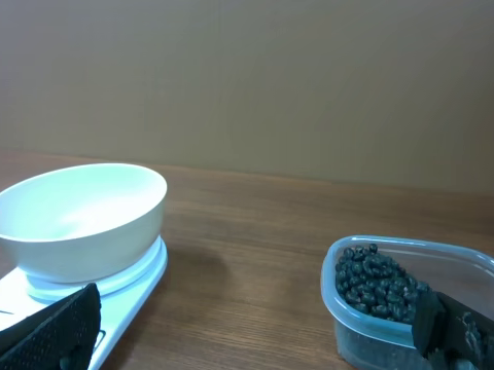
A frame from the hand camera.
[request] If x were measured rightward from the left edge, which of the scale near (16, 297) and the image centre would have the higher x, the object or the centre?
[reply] the centre
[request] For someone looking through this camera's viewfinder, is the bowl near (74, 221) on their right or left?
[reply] left
